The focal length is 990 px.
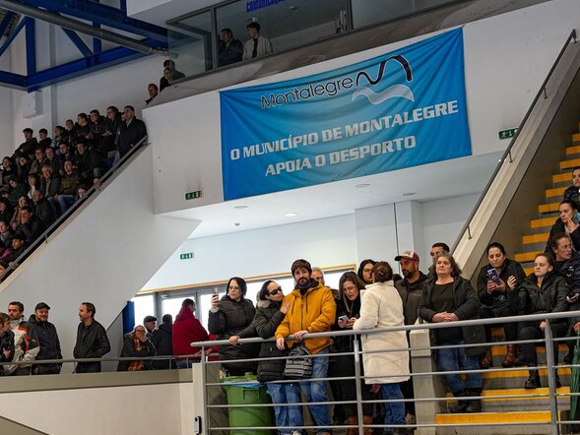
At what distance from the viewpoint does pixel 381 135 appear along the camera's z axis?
1395 cm

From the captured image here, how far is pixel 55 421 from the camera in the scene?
11.4 metres

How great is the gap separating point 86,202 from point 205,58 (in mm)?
3180

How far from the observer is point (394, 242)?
16.5m

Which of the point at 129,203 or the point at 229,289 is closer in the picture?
the point at 229,289

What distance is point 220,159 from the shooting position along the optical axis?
1568 cm

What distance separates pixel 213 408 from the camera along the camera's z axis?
873 centimetres

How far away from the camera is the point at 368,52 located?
14171 mm

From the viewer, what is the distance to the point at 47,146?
59.6 feet

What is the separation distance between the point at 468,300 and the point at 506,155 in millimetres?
3175

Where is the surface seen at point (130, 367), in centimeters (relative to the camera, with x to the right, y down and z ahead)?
(-225, 212, 1385)

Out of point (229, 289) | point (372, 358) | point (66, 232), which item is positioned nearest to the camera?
point (372, 358)

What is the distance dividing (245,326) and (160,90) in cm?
844

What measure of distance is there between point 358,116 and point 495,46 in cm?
219

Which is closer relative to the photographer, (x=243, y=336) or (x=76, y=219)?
(x=243, y=336)

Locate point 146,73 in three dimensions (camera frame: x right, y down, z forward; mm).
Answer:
(-2853, -2860, 19619)

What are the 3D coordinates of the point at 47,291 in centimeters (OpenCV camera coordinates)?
(-368, 113, 1493)

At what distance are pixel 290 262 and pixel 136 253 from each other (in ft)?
11.0

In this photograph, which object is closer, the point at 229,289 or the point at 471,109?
the point at 229,289

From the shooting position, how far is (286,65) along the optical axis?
597 inches

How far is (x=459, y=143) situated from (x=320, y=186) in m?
2.42

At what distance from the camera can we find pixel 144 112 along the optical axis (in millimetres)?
16790

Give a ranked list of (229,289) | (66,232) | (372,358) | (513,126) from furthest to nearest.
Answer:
1. (66,232)
2. (513,126)
3. (229,289)
4. (372,358)
